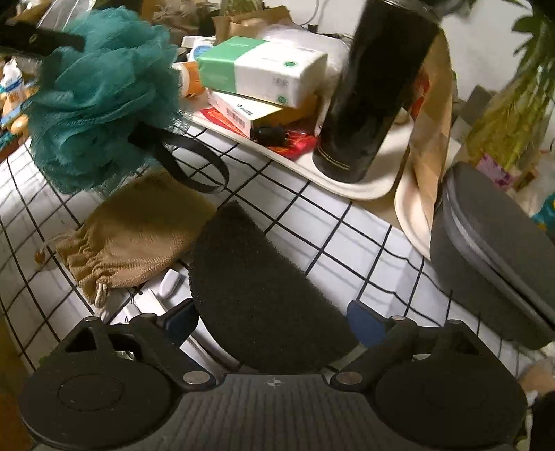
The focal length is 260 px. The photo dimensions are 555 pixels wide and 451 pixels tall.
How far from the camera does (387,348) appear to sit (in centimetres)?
6.8

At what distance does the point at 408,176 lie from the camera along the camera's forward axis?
0.886 ft

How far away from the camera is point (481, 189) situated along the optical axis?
0.19 m

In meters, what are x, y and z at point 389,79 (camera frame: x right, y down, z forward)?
(0.093, -0.132, 0.168)

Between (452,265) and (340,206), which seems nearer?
(452,265)

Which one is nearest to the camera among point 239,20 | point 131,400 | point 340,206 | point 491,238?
point 131,400

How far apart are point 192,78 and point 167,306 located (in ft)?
0.91

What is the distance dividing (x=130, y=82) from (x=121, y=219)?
4.68 inches

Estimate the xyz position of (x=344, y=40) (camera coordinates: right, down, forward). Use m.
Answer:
(0.193, -0.561, 0.544)

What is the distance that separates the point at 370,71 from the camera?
0.554 ft

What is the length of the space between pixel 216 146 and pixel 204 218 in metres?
0.11

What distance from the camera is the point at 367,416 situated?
4.3 cm

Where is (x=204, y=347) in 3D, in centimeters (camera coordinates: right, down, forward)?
(-4.9, 7.2, 16.4)

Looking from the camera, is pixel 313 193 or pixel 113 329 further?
pixel 313 193

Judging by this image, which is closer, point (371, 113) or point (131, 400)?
point (131, 400)

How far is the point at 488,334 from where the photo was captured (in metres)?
0.19

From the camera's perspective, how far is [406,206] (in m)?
0.25

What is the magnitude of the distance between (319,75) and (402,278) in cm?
23.4

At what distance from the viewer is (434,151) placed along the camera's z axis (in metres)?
0.21

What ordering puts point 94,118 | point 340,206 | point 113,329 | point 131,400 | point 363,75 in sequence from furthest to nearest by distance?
1. point 340,206
2. point 363,75
3. point 94,118
4. point 113,329
5. point 131,400

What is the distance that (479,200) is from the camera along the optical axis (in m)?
0.18

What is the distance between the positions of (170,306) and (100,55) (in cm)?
17.5

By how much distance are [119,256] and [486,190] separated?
1.123 ft
